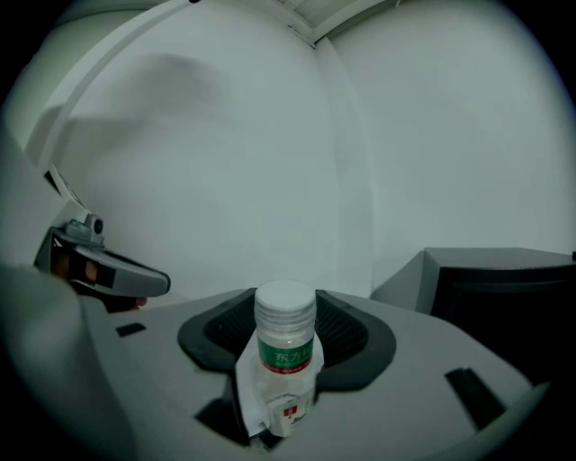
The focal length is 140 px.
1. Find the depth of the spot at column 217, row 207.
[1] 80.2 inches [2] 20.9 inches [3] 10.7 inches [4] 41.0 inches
[3] 10.7 inches
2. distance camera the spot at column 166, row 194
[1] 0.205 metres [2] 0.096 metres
[1] 0.205 metres
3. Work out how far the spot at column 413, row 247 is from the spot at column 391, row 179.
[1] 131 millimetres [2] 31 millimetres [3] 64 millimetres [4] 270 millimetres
[4] 270 millimetres
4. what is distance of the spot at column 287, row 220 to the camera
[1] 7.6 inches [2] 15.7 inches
[2] 15.7 inches
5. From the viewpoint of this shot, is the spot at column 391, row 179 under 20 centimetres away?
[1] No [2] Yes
[1] No
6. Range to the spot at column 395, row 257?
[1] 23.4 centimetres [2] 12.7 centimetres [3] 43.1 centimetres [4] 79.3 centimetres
[3] 43.1 centimetres
